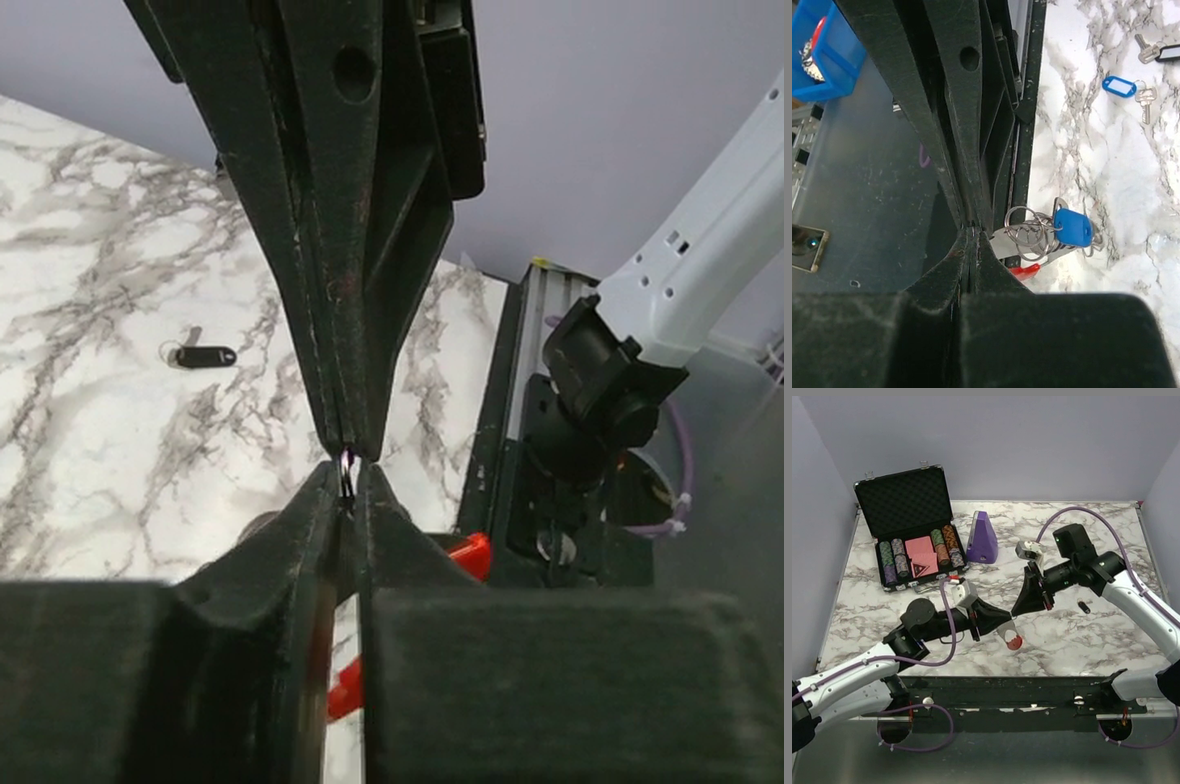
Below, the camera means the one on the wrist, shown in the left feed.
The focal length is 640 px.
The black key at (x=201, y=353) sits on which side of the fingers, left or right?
left
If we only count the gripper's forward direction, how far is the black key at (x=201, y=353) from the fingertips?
27.7 cm
